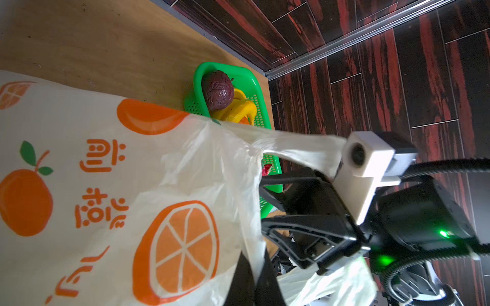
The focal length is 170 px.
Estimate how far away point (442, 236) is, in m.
0.167
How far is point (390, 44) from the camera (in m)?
0.605
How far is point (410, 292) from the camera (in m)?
0.215
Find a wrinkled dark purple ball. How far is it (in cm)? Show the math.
Position in the image: (218, 91)
Edge pixels: (203, 94), (233, 86)
Size in pixels = √((233 - 203)² + (94 - 86)²) = 31 px
True size ≈ 6.4 cm
Distance from the camera = focal length × true size / size in pixels = 170 × 6.4 / 31 = 35.1 cm
